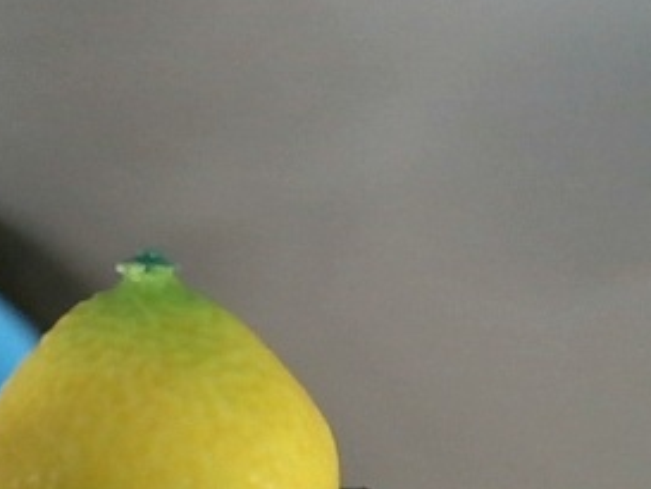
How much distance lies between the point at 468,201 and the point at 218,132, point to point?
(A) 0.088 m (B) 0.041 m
A
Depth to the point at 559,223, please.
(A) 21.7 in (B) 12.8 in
B
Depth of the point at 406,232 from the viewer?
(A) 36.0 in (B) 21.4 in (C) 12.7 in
C
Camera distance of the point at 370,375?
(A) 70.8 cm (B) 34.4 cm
B
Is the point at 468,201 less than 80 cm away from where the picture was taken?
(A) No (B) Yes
B
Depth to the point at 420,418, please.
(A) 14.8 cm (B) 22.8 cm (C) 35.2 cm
C
